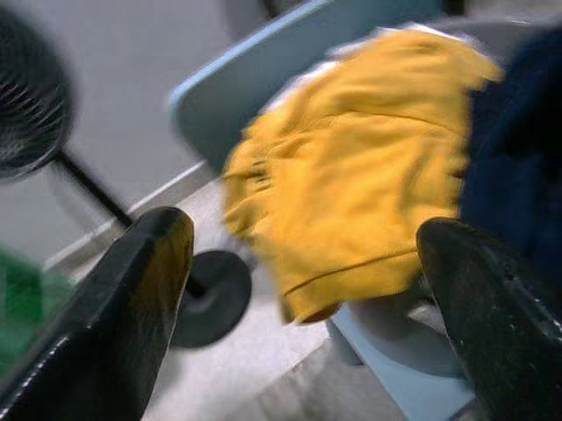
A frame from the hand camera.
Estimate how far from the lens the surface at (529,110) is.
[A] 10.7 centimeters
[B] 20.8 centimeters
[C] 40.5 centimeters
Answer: B
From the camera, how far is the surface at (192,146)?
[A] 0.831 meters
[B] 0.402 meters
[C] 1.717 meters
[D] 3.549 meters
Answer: B
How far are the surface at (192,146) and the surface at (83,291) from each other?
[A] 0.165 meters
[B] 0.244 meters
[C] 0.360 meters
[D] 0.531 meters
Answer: C
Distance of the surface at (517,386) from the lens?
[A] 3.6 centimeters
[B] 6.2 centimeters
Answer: B
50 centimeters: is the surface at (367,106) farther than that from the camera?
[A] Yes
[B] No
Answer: B
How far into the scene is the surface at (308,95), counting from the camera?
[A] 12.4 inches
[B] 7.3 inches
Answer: A
